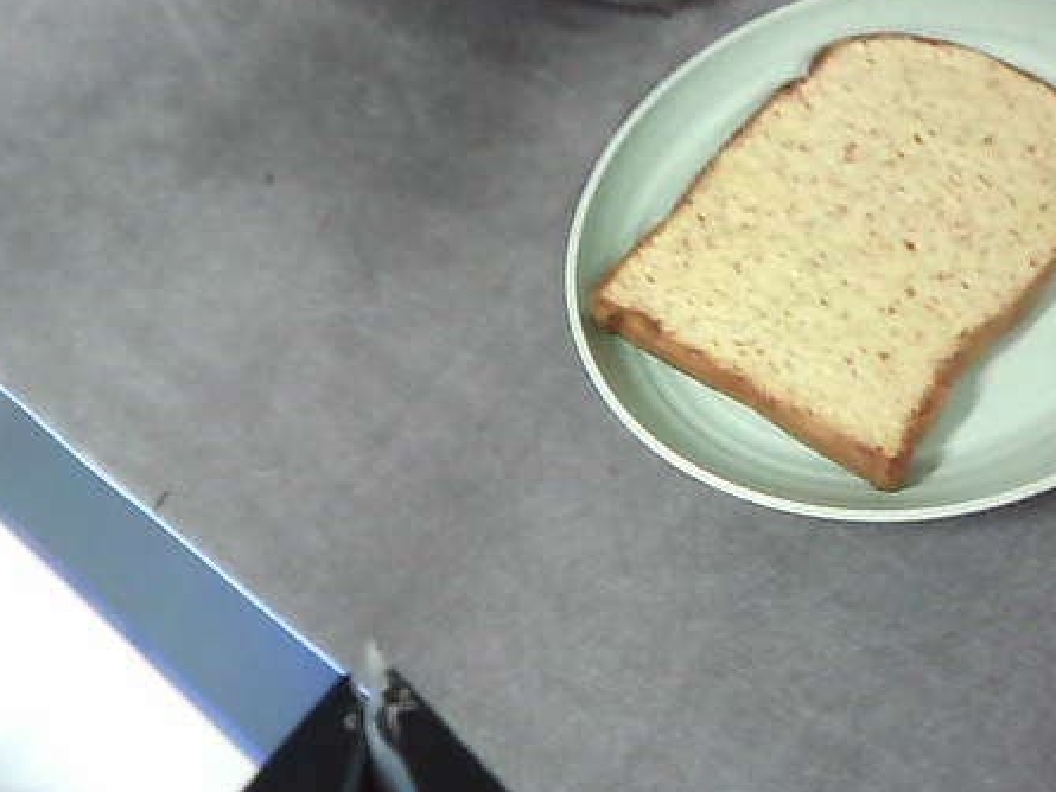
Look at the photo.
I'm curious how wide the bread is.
approx. 107 mm
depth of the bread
approx. 343 mm
